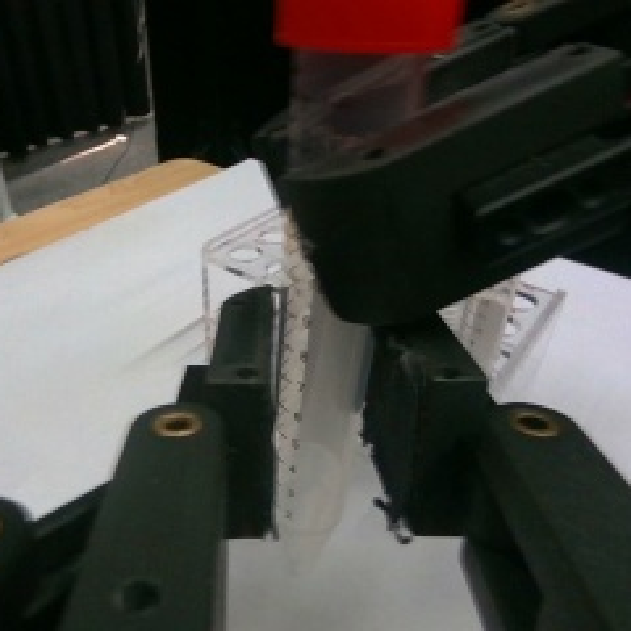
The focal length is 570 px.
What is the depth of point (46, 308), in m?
0.362
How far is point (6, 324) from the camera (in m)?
0.347
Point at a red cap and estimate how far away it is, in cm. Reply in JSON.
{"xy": [414, 27], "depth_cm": 6.1}
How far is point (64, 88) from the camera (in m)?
2.197
